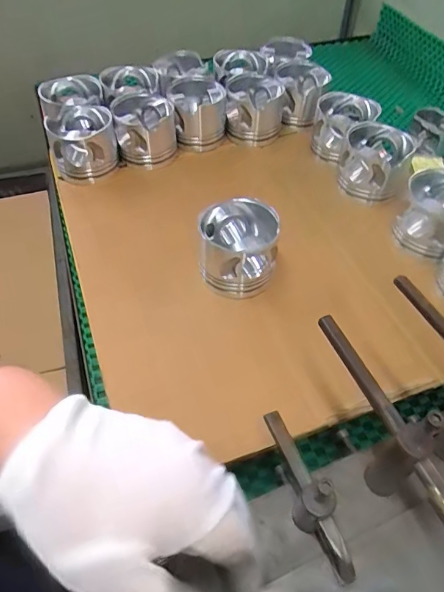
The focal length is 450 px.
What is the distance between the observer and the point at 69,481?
19.1 cm

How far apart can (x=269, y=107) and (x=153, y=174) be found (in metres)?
0.213

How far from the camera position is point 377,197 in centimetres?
61.0

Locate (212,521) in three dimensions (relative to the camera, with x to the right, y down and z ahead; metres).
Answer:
(-0.004, 0.102, 0.202)

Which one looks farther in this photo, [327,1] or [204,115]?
[327,1]

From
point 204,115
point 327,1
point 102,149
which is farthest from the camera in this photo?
point 327,1

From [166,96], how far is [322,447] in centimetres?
55.2

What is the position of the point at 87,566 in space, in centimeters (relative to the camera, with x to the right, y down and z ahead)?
(-5.5, 11.1, 18.3)

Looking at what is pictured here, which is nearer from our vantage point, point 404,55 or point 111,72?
point 111,72

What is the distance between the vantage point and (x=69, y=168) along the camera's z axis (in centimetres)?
62.5

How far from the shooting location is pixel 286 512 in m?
0.308

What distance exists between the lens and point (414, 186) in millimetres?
570

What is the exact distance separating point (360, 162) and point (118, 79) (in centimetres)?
37.0

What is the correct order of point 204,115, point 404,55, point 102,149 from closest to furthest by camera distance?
point 102,149, point 204,115, point 404,55

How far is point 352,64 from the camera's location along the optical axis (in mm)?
1104

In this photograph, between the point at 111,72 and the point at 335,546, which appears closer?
the point at 335,546

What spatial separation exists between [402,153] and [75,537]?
575 mm

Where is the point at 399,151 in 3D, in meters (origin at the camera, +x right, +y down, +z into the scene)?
(0.232, -0.190, 0.584)

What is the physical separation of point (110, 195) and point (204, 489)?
53.7cm

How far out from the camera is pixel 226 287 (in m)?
0.509

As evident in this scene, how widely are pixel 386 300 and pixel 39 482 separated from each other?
0.414 meters

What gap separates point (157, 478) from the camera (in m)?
0.201

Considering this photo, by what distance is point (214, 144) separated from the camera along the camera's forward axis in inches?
27.74
